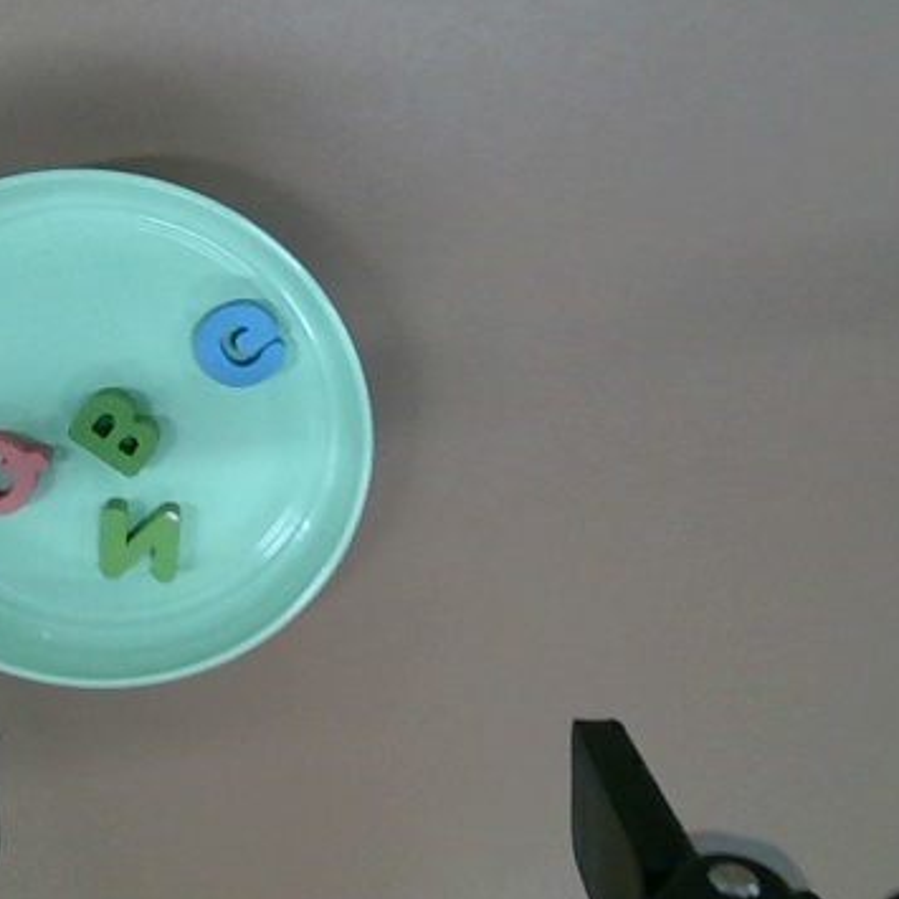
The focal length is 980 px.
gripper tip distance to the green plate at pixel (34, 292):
0.23 m
